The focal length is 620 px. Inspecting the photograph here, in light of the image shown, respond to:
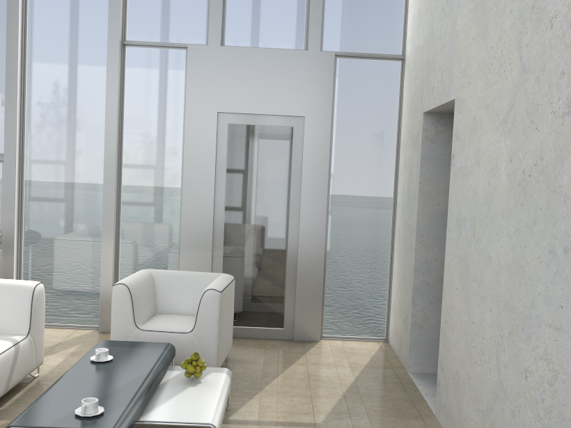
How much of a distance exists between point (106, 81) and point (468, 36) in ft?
11.0

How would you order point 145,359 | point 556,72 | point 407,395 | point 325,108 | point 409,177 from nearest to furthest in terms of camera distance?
point 556,72, point 145,359, point 407,395, point 409,177, point 325,108

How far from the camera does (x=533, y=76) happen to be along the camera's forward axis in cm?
274

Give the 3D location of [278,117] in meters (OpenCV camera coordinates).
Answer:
(-0.06, -0.89, 5.71)

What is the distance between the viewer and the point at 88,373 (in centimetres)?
348

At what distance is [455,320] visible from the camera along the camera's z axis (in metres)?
3.74

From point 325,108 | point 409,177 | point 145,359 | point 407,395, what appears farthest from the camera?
point 325,108

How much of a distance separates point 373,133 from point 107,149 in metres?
2.48

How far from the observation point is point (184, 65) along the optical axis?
18.9 ft

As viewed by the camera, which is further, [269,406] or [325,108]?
[325,108]

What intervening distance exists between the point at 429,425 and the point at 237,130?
3105 millimetres

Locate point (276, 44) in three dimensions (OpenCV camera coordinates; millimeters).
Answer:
(-81, -1579, 5764)

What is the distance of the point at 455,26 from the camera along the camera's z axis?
160 inches

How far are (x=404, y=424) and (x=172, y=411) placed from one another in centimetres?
154

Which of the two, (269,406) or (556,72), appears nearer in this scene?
(556,72)

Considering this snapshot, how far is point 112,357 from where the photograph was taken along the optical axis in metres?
3.75

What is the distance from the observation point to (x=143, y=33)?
226 inches

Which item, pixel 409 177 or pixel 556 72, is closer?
pixel 556 72

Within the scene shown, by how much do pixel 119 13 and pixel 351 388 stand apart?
3847 mm

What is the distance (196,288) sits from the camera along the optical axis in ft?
16.6

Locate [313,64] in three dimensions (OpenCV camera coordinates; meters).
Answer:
(0.26, -1.37, 5.67)

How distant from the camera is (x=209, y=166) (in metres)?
5.72

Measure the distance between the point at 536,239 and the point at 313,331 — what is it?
3447mm
